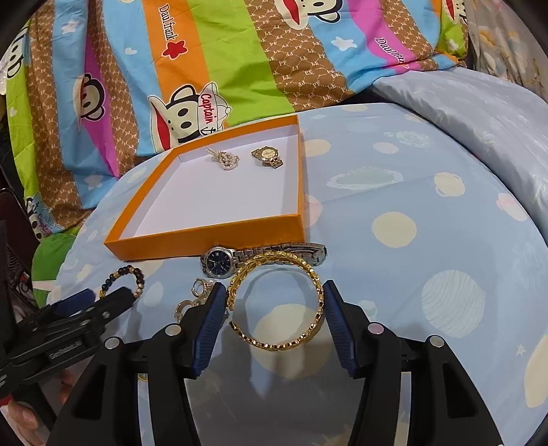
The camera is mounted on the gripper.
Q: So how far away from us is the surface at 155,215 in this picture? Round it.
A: The distance from the camera to the surface at 155,215 is 24 centimetres.
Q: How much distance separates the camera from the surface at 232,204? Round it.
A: In this image, the depth of the surface at 232,204 is roughly 21 centimetres.
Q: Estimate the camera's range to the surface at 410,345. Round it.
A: The distance from the camera to the surface at 410,345 is 7 centimetres.
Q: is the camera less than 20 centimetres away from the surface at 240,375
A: Yes
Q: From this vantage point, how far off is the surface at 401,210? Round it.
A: The depth of the surface at 401,210 is 15 centimetres.
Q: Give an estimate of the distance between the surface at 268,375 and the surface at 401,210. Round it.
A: In the real scene, the surface at 268,375 and the surface at 401,210 are separated by 15 centimetres, point to point.
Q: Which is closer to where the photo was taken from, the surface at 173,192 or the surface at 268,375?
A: Of the surface at 173,192 and the surface at 268,375, the lower depth value goes to the surface at 268,375.
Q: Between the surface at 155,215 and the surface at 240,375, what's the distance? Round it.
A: The surface at 155,215 and the surface at 240,375 are 21 centimetres apart.
